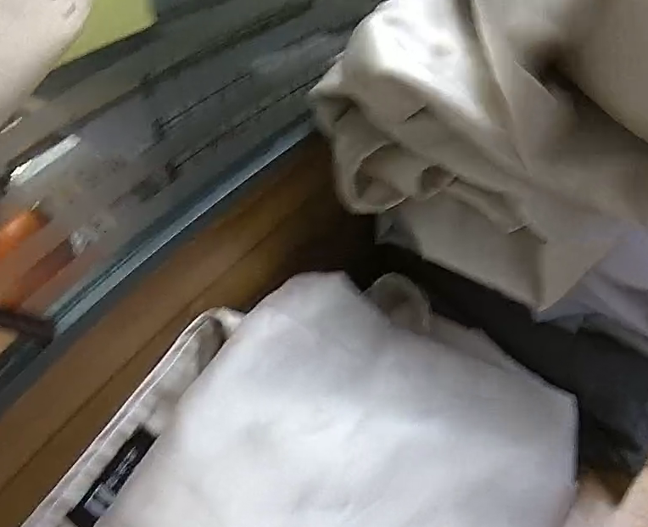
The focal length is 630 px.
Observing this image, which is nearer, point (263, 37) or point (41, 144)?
point (41, 144)

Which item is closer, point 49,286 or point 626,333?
point 49,286

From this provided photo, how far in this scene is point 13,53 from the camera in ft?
0.442

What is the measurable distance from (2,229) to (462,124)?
0.180 metres

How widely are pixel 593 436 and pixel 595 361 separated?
0.134 ft

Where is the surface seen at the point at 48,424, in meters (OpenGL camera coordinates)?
(-0.117, -0.063, -0.246)

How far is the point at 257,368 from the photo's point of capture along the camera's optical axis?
286 mm

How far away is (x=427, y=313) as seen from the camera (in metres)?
0.327

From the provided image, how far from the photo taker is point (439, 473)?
261 mm

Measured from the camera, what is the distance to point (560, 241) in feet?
0.848

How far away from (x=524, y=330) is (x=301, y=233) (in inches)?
5.12

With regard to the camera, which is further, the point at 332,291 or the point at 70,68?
the point at 332,291

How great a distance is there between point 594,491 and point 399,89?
23.4cm

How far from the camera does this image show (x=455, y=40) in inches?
9.84

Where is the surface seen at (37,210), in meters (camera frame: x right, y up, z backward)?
(-0.110, 0.024, -0.229)

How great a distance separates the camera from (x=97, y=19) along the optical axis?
20.6cm

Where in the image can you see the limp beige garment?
(584, 79)

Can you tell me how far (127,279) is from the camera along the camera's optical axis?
0.847 ft
